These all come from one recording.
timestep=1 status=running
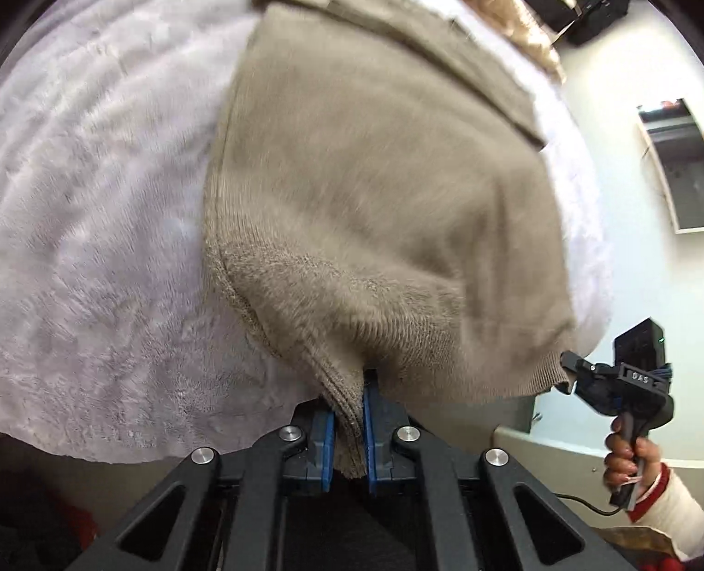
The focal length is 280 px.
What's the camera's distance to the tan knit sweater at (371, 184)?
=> The depth is 161 millimetres.
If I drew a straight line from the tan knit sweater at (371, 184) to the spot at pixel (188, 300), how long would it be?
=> ~119 millimetres
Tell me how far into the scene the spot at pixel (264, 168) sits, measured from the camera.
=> 126 millimetres or so.
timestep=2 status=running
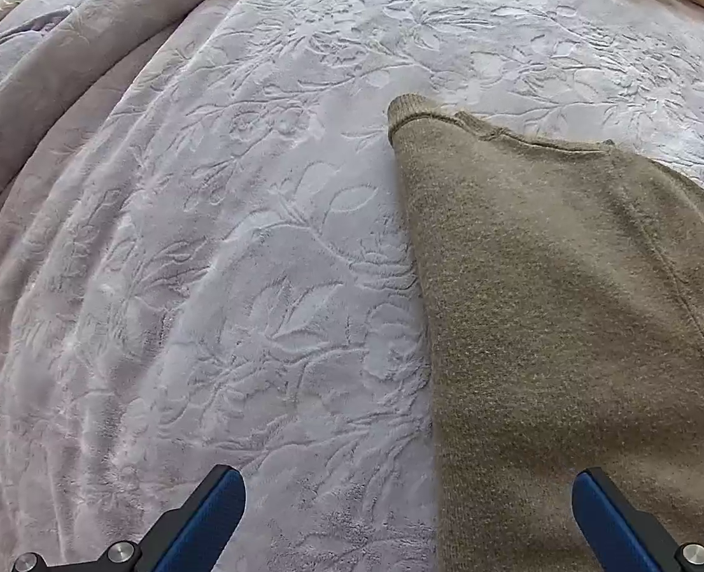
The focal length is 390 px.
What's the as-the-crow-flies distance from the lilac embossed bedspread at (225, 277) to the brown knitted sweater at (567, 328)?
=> My estimate is 212 millimetres.
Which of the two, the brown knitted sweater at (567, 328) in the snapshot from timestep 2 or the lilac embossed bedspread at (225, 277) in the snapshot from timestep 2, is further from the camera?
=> That's the lilac embossed bedspread.
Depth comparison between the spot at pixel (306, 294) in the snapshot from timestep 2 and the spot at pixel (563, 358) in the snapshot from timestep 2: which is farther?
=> The spot at pixel (306, 294) in the snapshot from timestep 2 is further away.
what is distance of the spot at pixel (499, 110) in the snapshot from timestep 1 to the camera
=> 271 millimetres.
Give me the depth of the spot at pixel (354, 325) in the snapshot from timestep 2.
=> Roughly 236 millimetres from the viewpoint.
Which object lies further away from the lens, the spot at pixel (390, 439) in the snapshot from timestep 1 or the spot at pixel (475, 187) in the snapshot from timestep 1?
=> The more distant is the spot at pixel (475, 187) in the snapshot from timestep 1.
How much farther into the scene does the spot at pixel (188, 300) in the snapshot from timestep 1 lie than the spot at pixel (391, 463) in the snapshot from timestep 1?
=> 58 millimetres, approximately.
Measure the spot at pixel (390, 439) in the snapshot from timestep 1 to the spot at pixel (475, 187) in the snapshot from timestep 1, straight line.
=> I'd say 201 millimetres.
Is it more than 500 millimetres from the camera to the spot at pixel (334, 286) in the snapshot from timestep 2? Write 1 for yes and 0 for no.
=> 0
